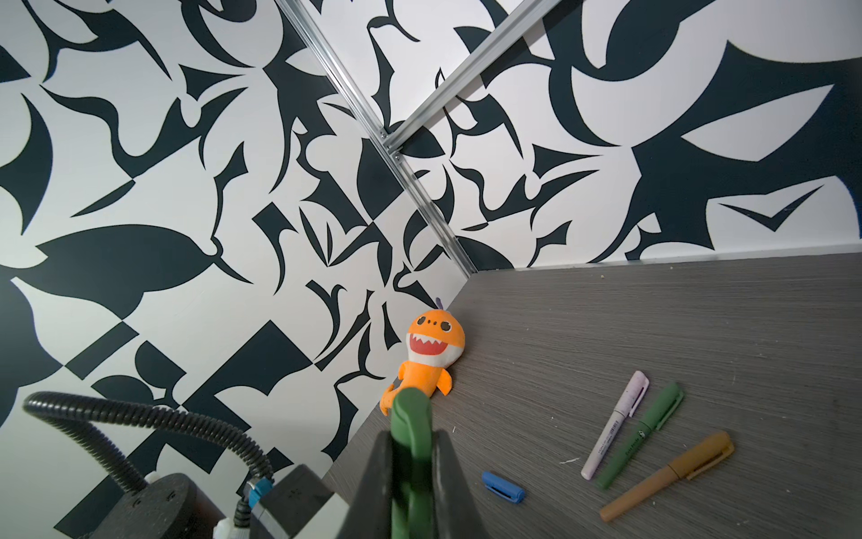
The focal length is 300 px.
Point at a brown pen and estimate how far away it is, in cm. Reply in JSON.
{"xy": [714, 450], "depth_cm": 27.8}
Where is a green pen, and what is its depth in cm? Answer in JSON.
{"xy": [669, 399], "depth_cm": 33.1}
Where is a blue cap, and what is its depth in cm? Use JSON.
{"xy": [498, 485], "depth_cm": 37.7}
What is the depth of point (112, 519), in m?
0.182
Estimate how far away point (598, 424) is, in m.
0.366
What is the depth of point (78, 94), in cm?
51.8
